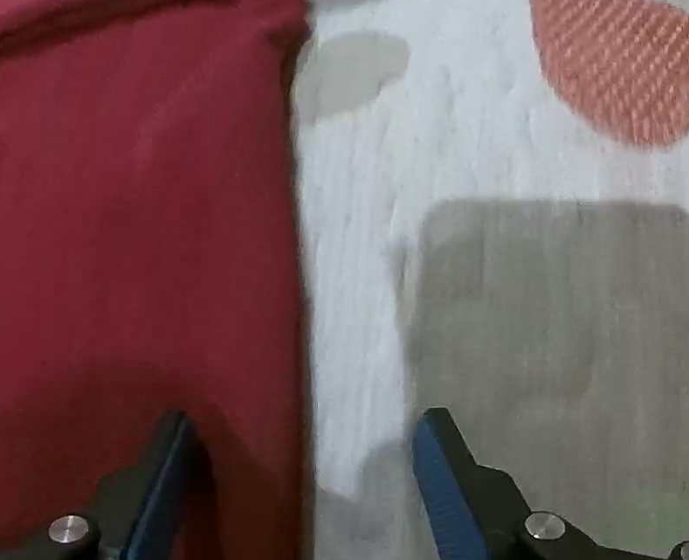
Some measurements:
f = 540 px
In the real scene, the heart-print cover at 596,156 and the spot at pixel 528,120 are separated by 1 in, point to point.
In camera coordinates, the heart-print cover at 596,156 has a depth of 6 in.
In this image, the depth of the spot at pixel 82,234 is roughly 6 in.
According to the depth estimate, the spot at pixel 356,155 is 6 in from the camera.
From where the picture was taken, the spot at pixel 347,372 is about 5 in away.
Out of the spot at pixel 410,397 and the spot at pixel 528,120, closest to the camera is the spot at pixel 410,397.
